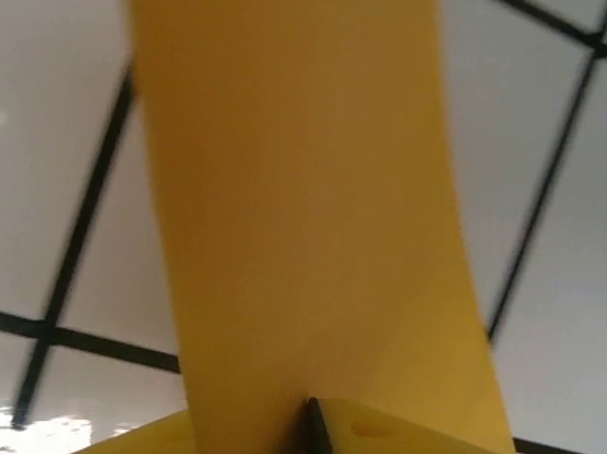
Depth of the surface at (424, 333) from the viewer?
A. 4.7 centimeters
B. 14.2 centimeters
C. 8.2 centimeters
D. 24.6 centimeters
B

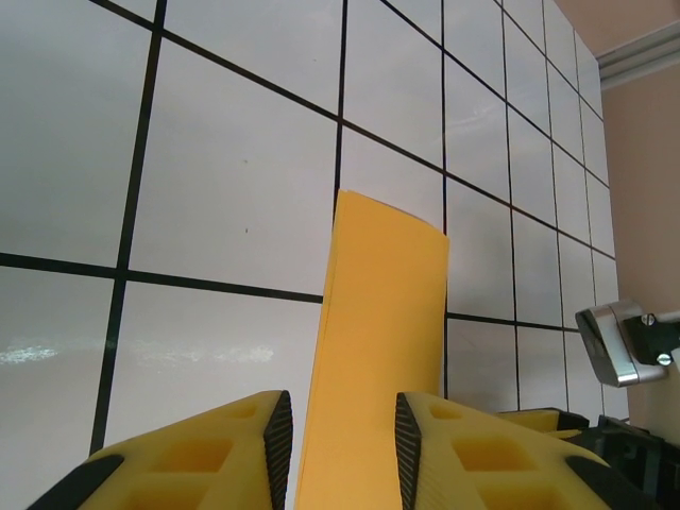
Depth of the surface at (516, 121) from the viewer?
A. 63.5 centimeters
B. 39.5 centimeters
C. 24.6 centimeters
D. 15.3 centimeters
B

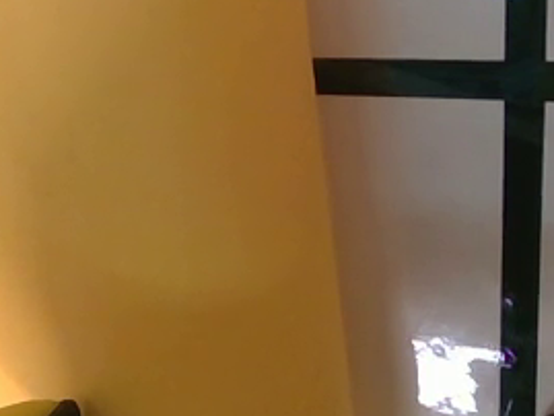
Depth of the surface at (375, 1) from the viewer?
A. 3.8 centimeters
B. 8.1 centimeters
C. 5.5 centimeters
B

